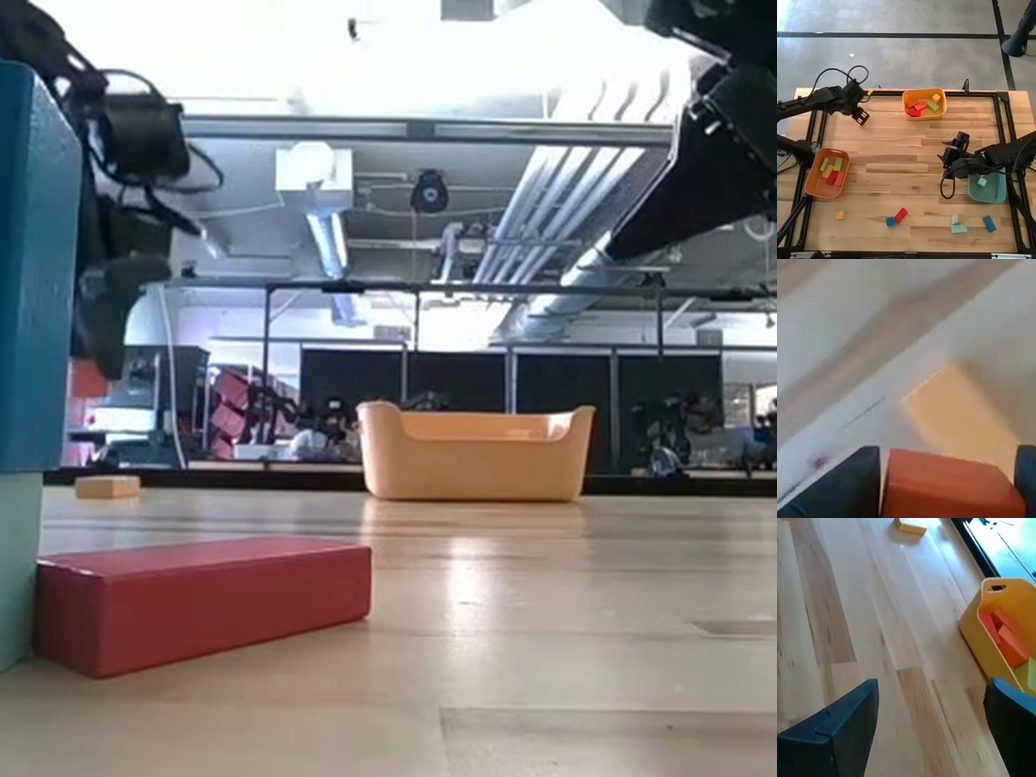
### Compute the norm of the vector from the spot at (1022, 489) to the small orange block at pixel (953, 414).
10.1cm

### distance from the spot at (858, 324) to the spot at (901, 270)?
3.3cm

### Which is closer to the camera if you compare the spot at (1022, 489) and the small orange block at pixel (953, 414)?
the spot at (1022, 489)

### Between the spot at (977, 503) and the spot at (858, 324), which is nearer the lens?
the spot at (977, 503)

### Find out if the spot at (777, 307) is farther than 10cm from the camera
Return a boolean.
true

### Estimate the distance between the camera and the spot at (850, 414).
21.8cm

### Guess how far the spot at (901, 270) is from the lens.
21.8cm

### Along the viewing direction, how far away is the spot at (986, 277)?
21.1cm

